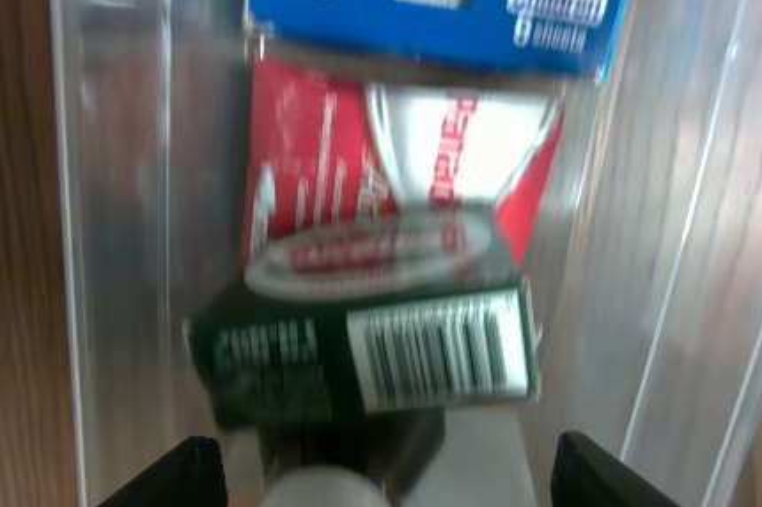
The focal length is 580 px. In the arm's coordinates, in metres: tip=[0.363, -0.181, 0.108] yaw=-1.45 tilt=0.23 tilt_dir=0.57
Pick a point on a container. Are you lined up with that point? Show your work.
Container: pixel (700, 155)
Going straight down, the gripper lands at: (374, 425)
Offset right in the picture ~ 0.096 m
Offset up in the picture ~ 0.045 m
Picture right, in the arm's axes = (cos(yaw), sin(yaw)) = (cos(-1.45), sin(-1.45)) = (0.121, -0.993)
Picture up, in the arm's axes = (-sin(yaw), cos(yaw)) = (0.993, 0.121)
Move = offset right * picture right + offset up * picture up = 0.096 * (0.121, -0.993) + 0.045 * (0.993, 0.121) = (0.056, -0.090) m
Goal = tip + move = (0.363, -0.181) + (0.056, -0.090) = (0.419, -0.271) m
Distance to move = sqrt(0.056**2 + (-0.090)**2) = 0.106 m
Lined up (within 0.02 m)? 0.106 >= 0.02, so no
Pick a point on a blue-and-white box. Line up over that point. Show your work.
Blue-and-white box: pixel (488, 4)
Going straight down, the gripper lands at: (374, 425)
Offset right in the picture ~ 0.021 m
Offset up in the picture ~ 0.085 m
Picture right, in the arm's axes = (cos(yaw), sin(yaw)) = (cos(-1.45), sin(-1.45)) = (0.121, -0.993)
Picture up, in the arm's axes = (-sin(yaw), cos(yaw)) = (0.993, 0.121)
Move = offset right * picture right + offset up * picture up = 0.021 * (0.121, -0.993) + 0.085 * (0.993, 0.121) = (0.087, -0.011) m
Goal = tip + move = (0.363, -0.181) + (0.087, -0.011) = (0.450, -0.192) m
Distance to move = sqrt(0.087**2 + (-0.011)**2) = 0.088 m
Already lined up (within 0.02 m)? 0.088 >= 0.02, so no
